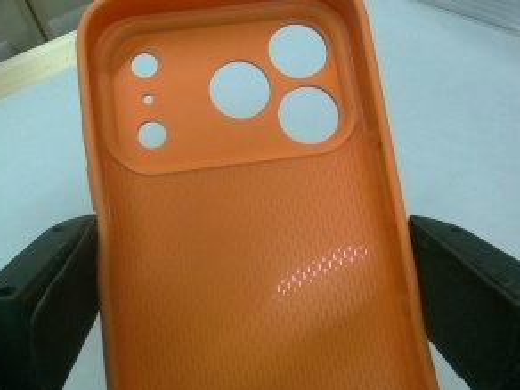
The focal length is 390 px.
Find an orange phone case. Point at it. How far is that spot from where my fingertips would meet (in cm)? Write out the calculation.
Where the fingertips would meet: pixel (247, 239), depth ≈ 11.4 cm
Orange phone case: pixel (262, 323), depth ≈ 8.9 cm
Forward = object depth − fingertip depth = 8.9 − 11.4 = -2.5 cm
Right of the fingertips ≈ 0.2 cm
Down from the fingertips ≈ 1.8 cm
Straight-line distance = √(forward² + right² + down²) = √((-2.5)² + 0.2² + 1.8²) = 3.1 cm
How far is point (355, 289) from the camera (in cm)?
8.9
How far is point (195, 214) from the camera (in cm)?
9.3
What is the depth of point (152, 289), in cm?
8.9
